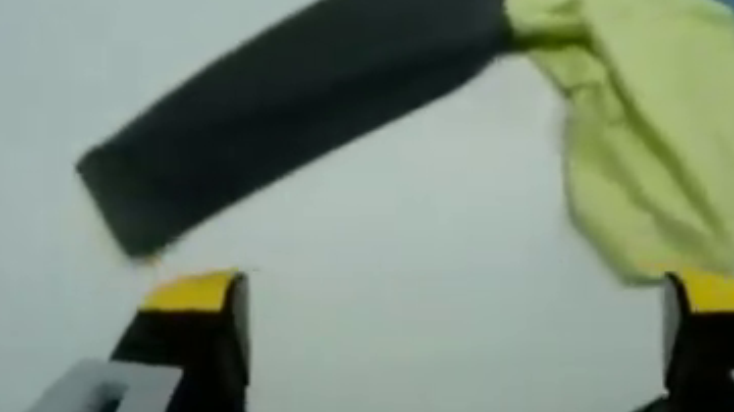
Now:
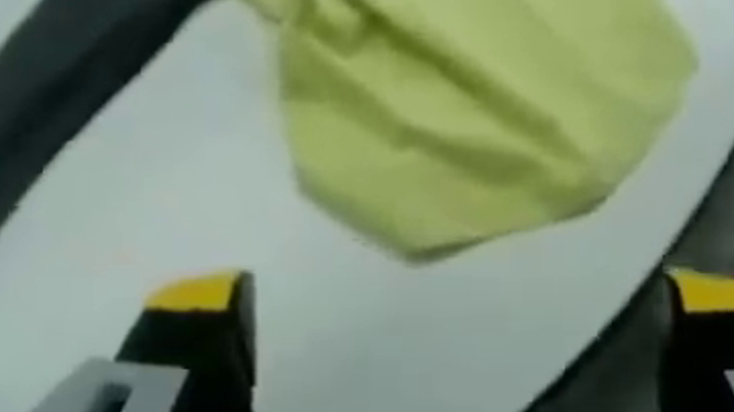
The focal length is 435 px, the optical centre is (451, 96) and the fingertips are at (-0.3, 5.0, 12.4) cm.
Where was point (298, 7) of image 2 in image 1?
[590, 90]
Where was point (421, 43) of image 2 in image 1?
[659, 140]
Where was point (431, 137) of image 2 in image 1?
[654, 206]
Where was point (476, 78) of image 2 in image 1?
[687, 175]
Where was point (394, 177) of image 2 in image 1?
[629, 225]
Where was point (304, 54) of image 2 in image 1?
[587, 125]
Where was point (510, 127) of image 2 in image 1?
[697, 213]
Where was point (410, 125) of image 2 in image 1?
[645, 194]
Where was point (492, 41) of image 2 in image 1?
[698, 151]
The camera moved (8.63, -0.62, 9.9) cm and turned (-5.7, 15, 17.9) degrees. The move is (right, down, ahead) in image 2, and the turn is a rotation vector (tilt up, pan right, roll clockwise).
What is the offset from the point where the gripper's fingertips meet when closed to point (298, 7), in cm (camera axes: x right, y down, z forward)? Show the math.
In image 1: (590, 90)
Lens distortion: too large to triangulate
Depth ≈ 21.4 cm
Right of the camera ≈ -8.0 cm
Down from the camera ≈ -4.7 cm
From the fingertips = (right, down, depth) - fingertips = (-8.0, -4.7, 21.4) - (-0.3, 5.0, 12.4) = (-7.7, -9.7, 9.0) cm
Is that point where the fingertips would close? no
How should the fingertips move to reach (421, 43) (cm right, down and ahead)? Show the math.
In image 1: (659, 140)
Lens distortion: too large to triangulate
Depth ≈ 22.6 cm
Right of the camera = (x - centre x) × depth / focal length = (421 - 451) × 22.6 / 435 = -1.6 cm
Down from the camera = (y - centre y) × depth / focal length = (43 - 96) × 22.6 / 435 = -2.8 cm
From the fingertips = (right, down, depth) - fingertips = (-1.6, -2.8, 22.6) - (-0.3, 5.0, 12.4) = (-1.3, -7.8, 10.2) cm
Is that point where the fingertips would close? no
